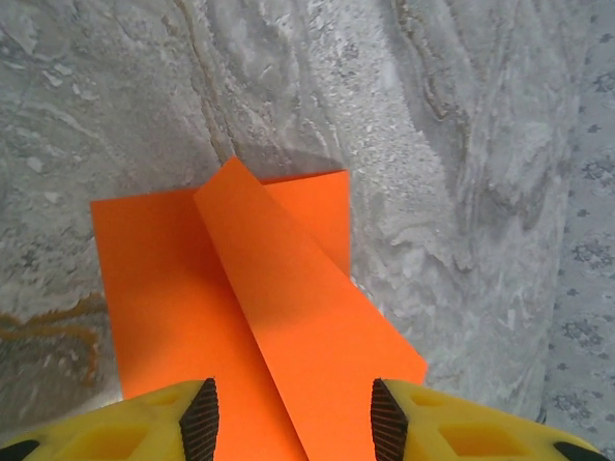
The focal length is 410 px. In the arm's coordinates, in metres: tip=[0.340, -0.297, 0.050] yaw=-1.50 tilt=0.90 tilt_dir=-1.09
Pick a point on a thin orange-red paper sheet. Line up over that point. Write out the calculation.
Thin orange-red paper sheet: pixel (229, 287)
Spot straight below the gripper: (210, 365)
Offset right in the image ≈ 0.008 m
Offset up in the image ≈ 0.022 m
Image right, in the arm's axes = (cos(yaw), sin(yaw)) = (cos(-1.50), sin(-1.50)) = (0.071, -0.997)
Image up, in the arm's axes = (-sin(yaw), cos(yaw)) = (0.997, 0.071)
Move = offset right × image right + offset up × image up = 0.008 × (0.071, -0.997) + 0.022 × (0.997, 0.071) = (0.023, -0.006) m
New position = tip + move = (0.340, -0.297) + (0.023, -0.006) = (0.363, -0.303) m
Distance to move = √(0.023² + (-0.006)²) = 0.024 m
Already lined up (within 0.02 m)? 0.024 ≥ 0.02, so no
